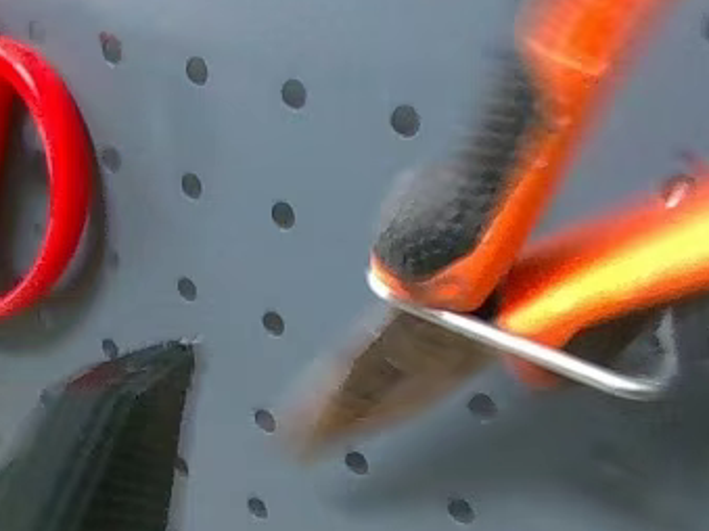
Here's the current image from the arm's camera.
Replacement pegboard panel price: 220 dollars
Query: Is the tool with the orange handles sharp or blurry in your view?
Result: Partly blurry.
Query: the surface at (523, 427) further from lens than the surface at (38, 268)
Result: No
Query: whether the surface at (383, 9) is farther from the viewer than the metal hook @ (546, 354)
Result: Yes
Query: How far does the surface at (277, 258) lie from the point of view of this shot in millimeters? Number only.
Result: 167
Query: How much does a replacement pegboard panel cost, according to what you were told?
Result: A replacement pegboard panel costs 220 dollars.
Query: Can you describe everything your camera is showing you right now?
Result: I see a grey pegboard with rows of round holes. On the right, a tool with orange and black handles sits in a metal wire holder, and a red ring-shaped handle is at the left edge. A dark object pokes in from the lower left corner.
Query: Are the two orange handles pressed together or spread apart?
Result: The orange handles are spread apart.
